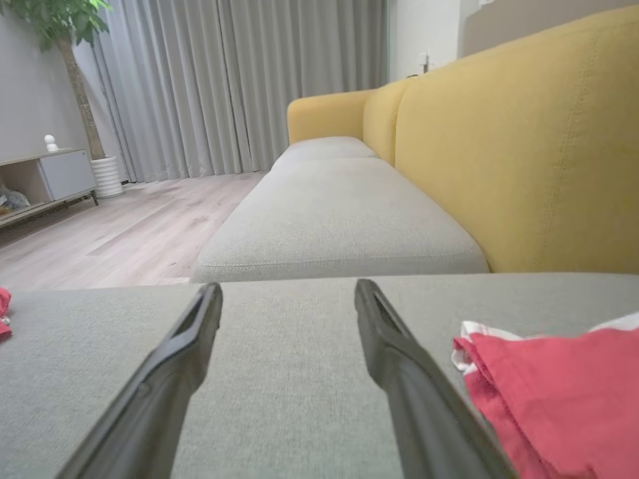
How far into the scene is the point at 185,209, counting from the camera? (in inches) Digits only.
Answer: 93.1
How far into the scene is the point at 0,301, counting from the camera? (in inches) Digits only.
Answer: 14.5
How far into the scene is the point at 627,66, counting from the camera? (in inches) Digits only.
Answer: 17.4
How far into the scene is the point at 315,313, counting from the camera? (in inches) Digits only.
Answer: 13.5
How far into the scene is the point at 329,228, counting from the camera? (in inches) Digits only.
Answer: 26.2
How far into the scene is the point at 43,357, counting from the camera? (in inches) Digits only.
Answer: 11.4
